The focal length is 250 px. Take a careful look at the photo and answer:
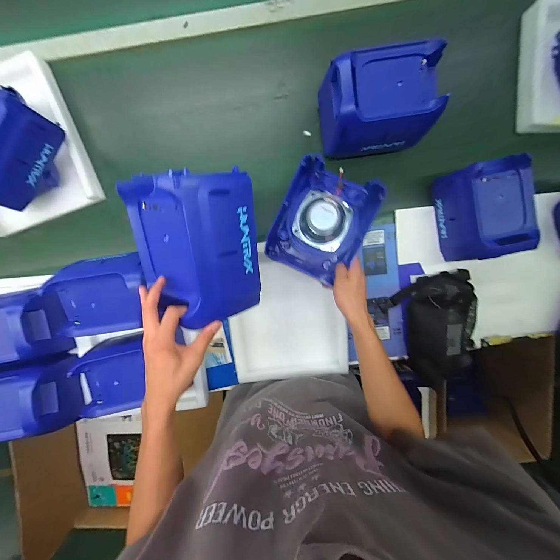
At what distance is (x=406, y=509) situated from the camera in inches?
9.63

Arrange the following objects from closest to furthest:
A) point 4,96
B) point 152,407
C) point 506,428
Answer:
point 152,407
point 4,96
point 506,428

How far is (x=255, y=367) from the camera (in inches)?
26.04

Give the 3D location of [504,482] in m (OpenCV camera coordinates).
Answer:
(0.243, 0.219, 0.268)

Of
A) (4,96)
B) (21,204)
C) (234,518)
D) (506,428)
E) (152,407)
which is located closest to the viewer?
(234,518)

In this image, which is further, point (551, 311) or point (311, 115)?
point (551, 311)

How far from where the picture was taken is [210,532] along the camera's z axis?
235 millimetres

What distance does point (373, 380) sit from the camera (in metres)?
0.440

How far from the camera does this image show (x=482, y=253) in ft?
1.861

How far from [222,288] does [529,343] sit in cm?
89.6

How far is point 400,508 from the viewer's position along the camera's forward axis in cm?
24.4

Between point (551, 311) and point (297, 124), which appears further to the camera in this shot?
point (551, 311)

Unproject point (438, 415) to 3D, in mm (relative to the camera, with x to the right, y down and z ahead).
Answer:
(569, 487, 887)

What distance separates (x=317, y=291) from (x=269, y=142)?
1.326 feet

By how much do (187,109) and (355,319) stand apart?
2.165ft

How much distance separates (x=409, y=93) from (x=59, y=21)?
98.6 centimetres

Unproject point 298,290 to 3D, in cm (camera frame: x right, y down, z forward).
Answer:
(4.9, 2.8, 65.4)

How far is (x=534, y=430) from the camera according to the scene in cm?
94.5

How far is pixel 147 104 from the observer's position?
2.071ft

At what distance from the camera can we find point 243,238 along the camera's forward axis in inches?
14.42

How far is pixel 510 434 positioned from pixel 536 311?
62.8 cm

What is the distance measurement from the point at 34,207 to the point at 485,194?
106.7 centimetres

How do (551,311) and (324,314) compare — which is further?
(551,311)
